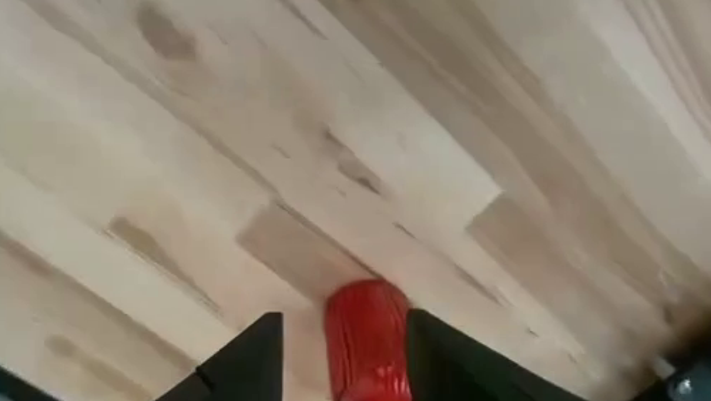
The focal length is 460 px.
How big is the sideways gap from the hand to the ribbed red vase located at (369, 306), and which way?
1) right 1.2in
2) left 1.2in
1)
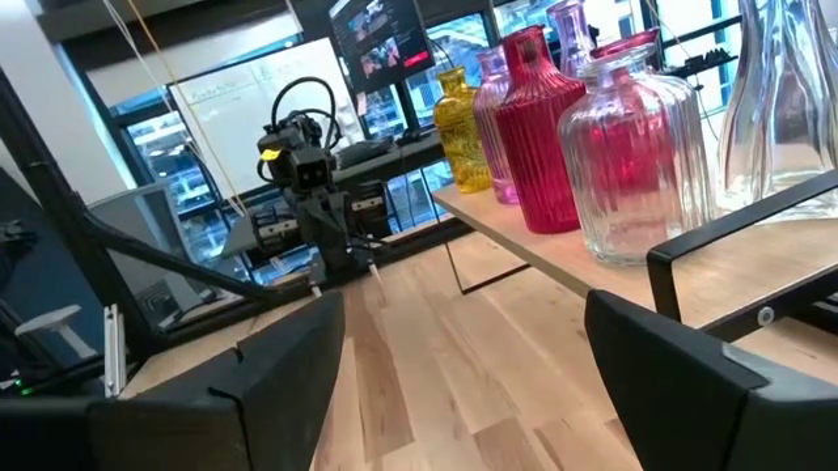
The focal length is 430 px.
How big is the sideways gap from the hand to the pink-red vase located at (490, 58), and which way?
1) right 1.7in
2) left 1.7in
1)
